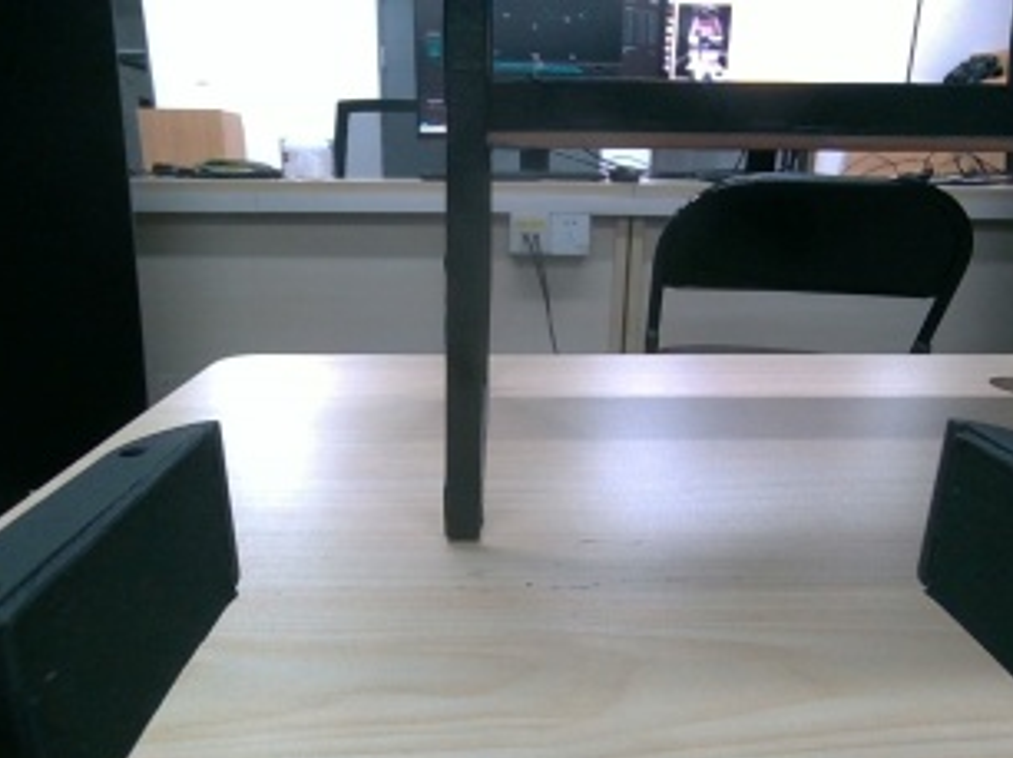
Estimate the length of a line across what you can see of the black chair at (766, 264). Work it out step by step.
Actual size ≈ 42.8 cm
Edges: (653, 264), (968, 264)
Size in the image = 968 - 653 = 315 px
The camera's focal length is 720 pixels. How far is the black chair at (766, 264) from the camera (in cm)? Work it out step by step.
Distance = focal length · actual size / size in the image = 720 · 42.8 / 315 = 97.8 cm
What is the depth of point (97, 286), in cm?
120.3
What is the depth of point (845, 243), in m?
0.99
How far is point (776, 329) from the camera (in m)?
1.47
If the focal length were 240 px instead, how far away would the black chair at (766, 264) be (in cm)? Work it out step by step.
Distance = focal length · actual size / size in the image = 240 · 42.8 / 315 = 32.6 cm
